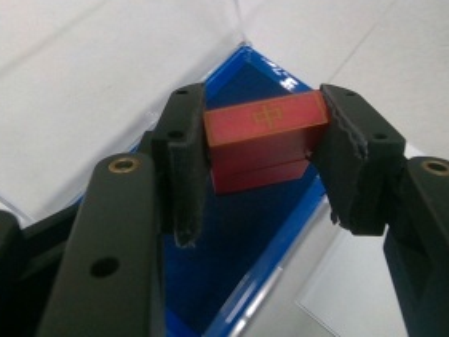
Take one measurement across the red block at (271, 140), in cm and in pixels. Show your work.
True size ~ 2.9 cm
Opposite edges: (209, 153), (324, 131)
Size in pixels = sqrt((324 - 209)**2 + (153 - 131)**2) = 117 px
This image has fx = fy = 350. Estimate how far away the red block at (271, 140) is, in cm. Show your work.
Depth = focal length * true size / size in pixels = 350 * 2.9 / 117 = 8.7 cm
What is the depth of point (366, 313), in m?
0.150
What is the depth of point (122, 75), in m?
0.196
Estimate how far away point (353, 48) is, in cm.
22.1
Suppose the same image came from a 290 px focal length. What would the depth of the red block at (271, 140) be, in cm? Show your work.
Depth = focal length * true size / size in pixels = 290 * 2.9 / 117 = 7.2 cm
